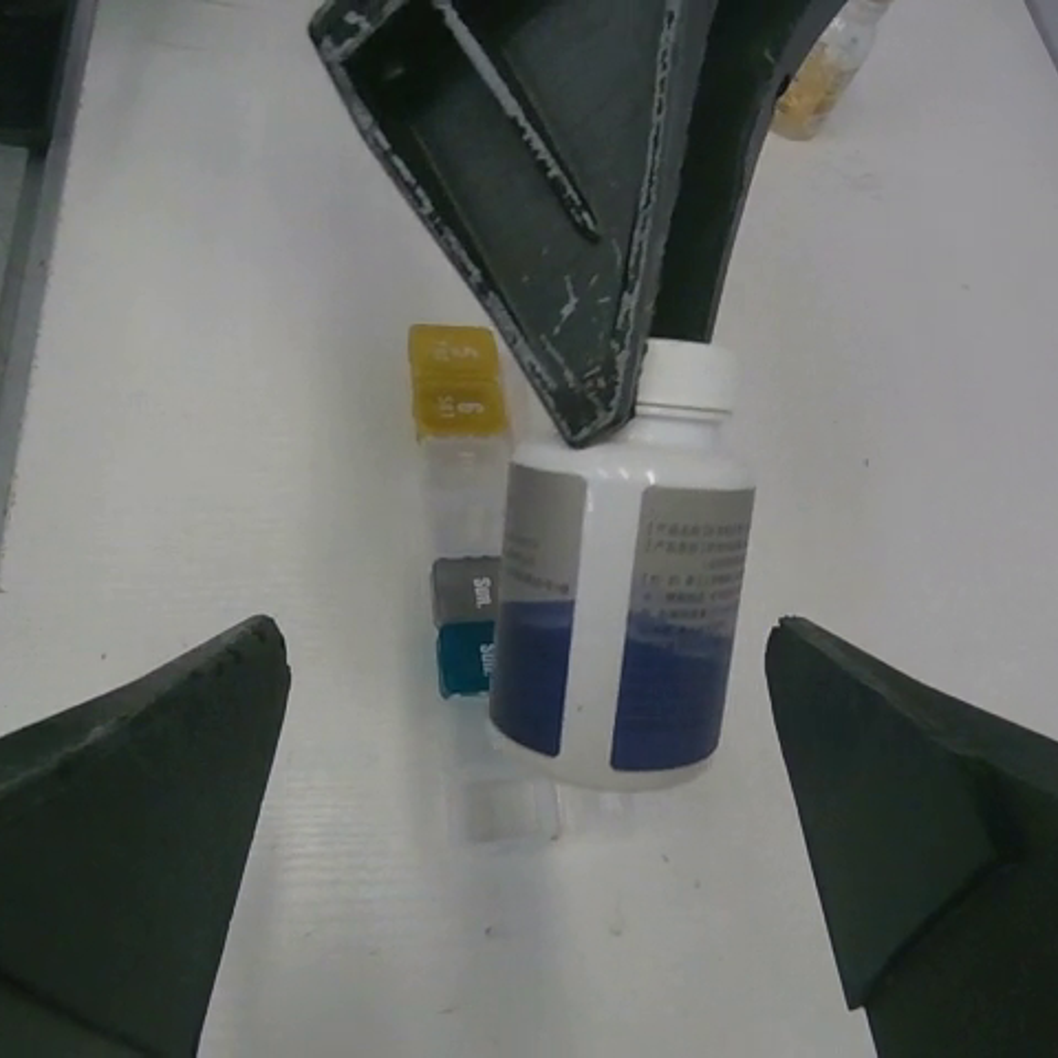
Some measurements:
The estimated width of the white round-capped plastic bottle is 5 centimeters.
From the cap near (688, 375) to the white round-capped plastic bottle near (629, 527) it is 3 centimeters.
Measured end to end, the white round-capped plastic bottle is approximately 8 centimeters.
